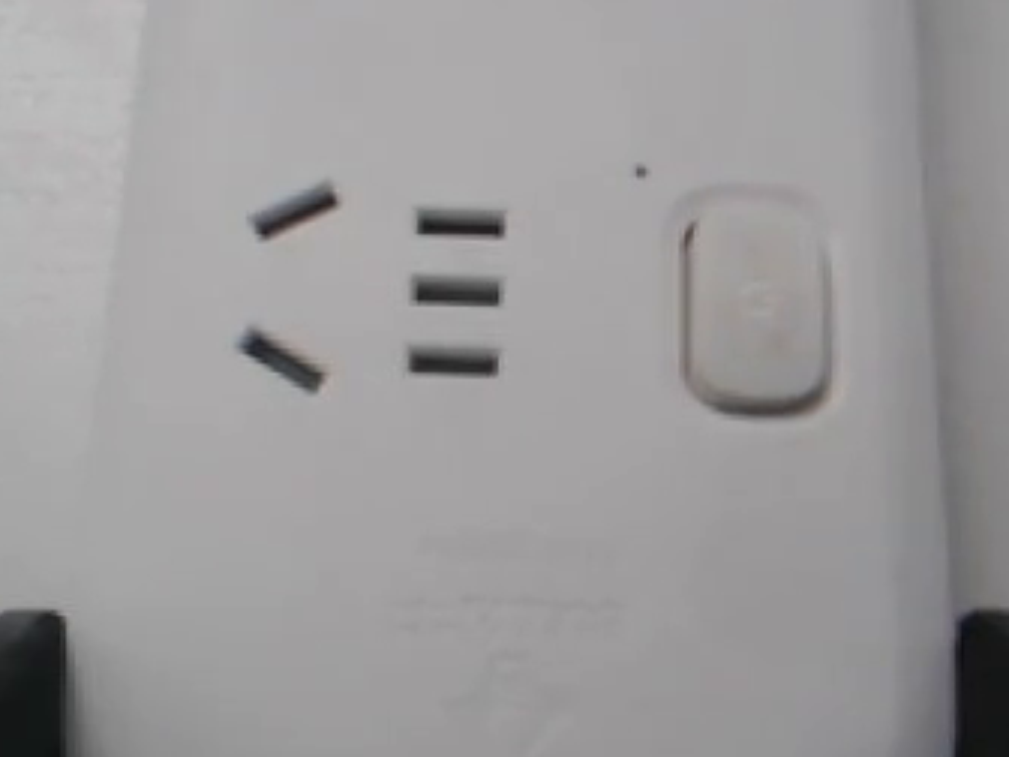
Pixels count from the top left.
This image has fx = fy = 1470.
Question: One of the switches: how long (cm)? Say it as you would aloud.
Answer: two centimetres

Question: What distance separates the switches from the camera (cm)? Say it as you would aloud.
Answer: twelve centimetres

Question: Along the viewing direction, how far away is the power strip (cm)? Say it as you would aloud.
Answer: twelve centimetres

